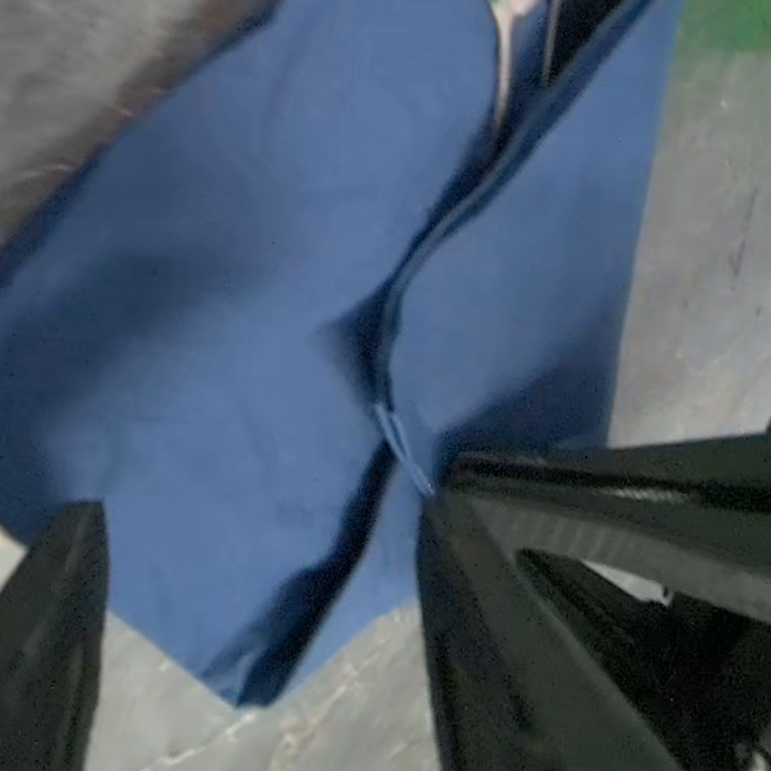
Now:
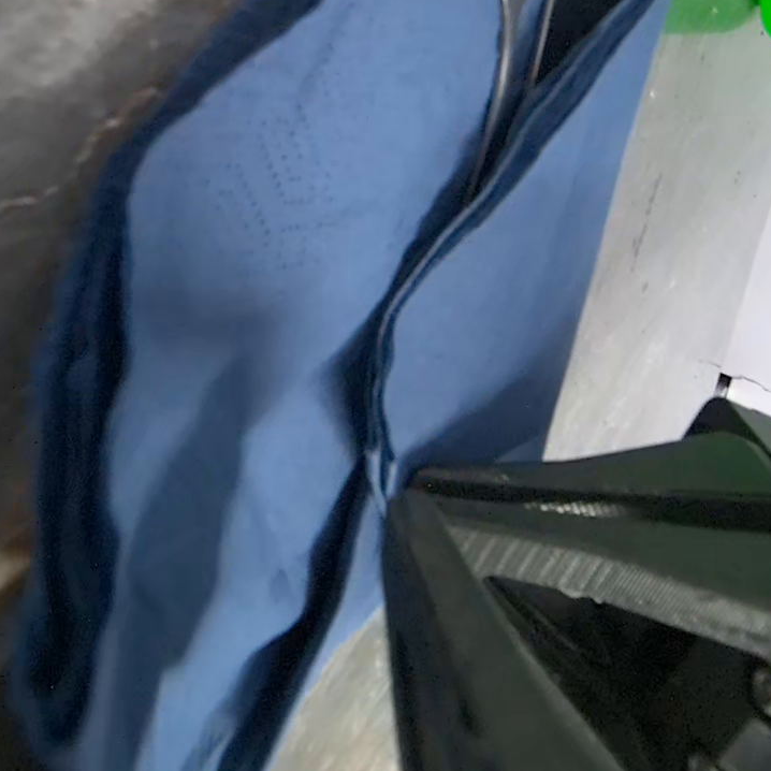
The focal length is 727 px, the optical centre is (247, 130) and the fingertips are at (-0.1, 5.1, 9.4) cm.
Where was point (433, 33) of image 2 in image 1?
[411, 44]
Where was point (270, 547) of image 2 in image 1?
[285, 478]
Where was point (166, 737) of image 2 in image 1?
[202, 629]
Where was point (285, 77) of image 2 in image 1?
[252, 78]
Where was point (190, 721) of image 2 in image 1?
[220, 627]
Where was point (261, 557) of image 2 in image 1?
[275, 485]
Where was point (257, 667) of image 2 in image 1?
[287, 597]
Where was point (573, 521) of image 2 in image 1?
[605, 498]
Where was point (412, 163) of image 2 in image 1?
[406, 157]
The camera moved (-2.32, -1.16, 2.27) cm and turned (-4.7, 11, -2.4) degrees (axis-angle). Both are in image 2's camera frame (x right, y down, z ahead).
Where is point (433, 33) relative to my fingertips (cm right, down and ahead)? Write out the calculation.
Same point in image 1: (411, 44)
Lens distortion: small
With the camera's turn undone = (411, 44) rotated by (4.7, -11, 2.4) degrees = (274, -10)
Shift in x = 274 − 433 = -159 px
Pixels from centre = 274 − 247 = 27 px
Depth = (focal length × move right − pixels from centre × move ahead) / shift = (727 × (-2.32) − 27 × 2.27) / (-159) = (-1686.64 − 61.29) / (-159) = -1747.93 / (-159) = 11.0 cm
Right of the camera = (x − centre x) × depth / focal length = (433 − 247) × 11.0 / 727 = 2.8 cm
Down from the camera = (y − centre y) × depth / focal length = (33 − 130) × 11.0 / 727 = -1.5 cm
From the fingertips = (right, down, depth) − fingertips = (2.8, -1.5, 11.0) − (-0.1, 5.1, 9.4) = (2.9, -6.6, 1.6) cm
Is that point where the fingertips would close? no
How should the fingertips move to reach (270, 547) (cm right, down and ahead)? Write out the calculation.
Same point in image 1: (285, 478)
Lens distortion: small
With the camera's turn undone = (285, 478) rotated by (4.7, -11, 2.4) degrees = (133, 409)
Shift in y = 409 − 547 = -138 px
Pixels from centre = 409 − 130 = 279 px
Depth = (focal length × move down − pixels from centre × move ahead) / shift = (727 × (-1.16) − 279 × 2.27) / (-138) = (-843.32 − 633.33) / (-138) = -1476.65 / (-138) = 10.7 cm
Right of the camera ≈ 0.3 cm
Down from the camera ≈ 5.8 cm
From the fingertips = (right, down, depth) − fingertips = (0.3, 5.8, 10.7) − (-0.1, 5.1, 9.4) = (0.4, 0.7, 1.3) cm
Is that point where the fingertips would close? maybe
